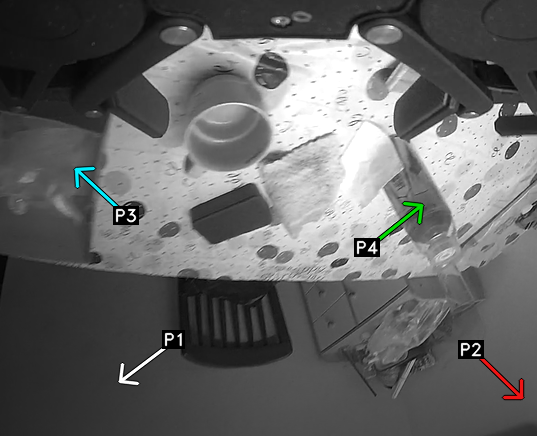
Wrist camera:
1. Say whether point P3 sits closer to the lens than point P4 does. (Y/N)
Y.
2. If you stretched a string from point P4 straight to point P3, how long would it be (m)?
0.384 metres.
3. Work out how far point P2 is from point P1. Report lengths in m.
1.339 metres.
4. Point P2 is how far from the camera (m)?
0.786 metres.
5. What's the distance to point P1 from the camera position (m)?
1.033 metres.
